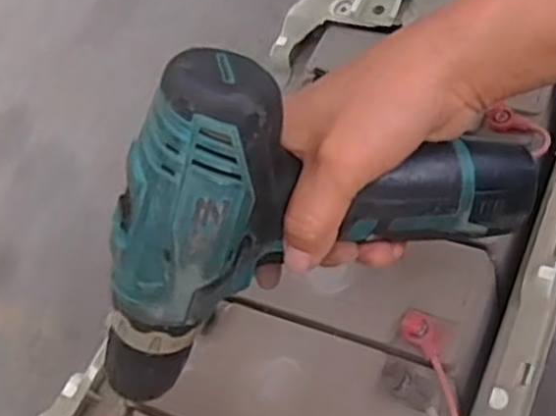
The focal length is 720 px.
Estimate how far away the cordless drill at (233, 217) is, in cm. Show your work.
Opposite edges: (112, 214), (529, 214)
Actual size ≈ 18.8 cm
Apparent size = 529 − 112 = 417 px
Distance = focal length × actual size / apparent size = 720 × 18.8 / 417 = 32.5 cm
